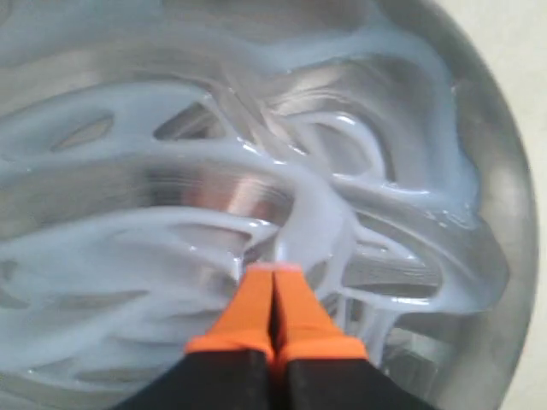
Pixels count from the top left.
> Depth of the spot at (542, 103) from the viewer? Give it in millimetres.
Its depth is about 162 mm.
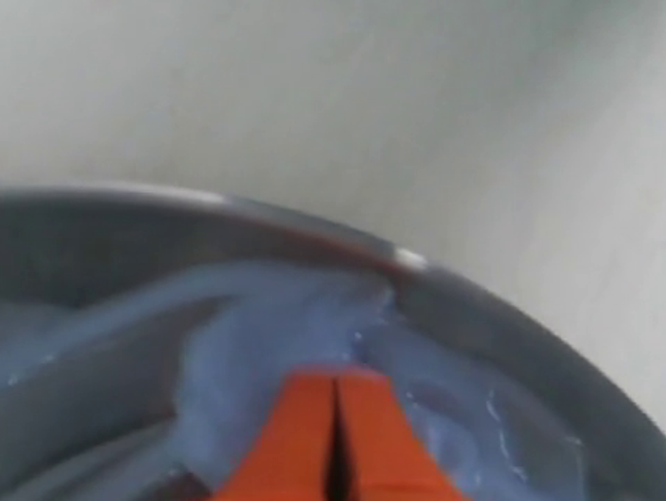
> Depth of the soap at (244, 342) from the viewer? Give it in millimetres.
Its depth is about 121 mm.
